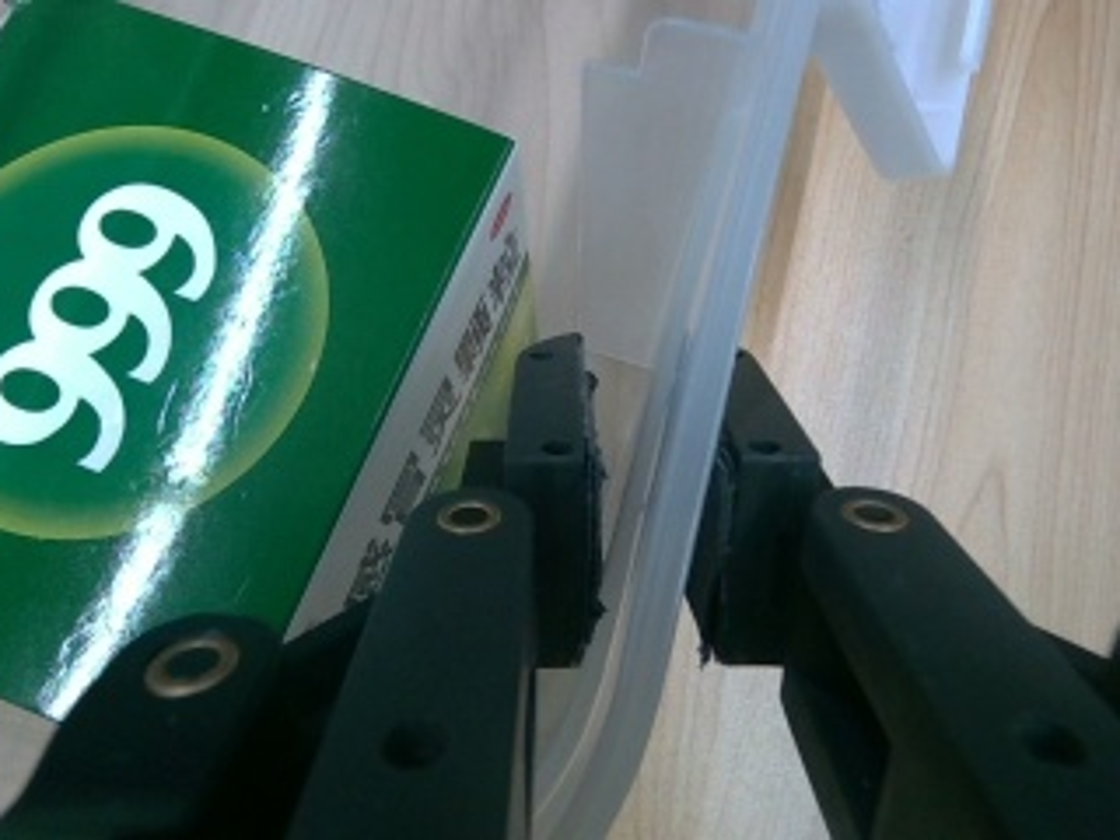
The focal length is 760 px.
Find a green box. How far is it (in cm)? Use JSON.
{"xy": [183, 253], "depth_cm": 9.5}
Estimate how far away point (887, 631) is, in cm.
6.1
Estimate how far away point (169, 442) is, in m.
0.090
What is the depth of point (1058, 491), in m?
0.169
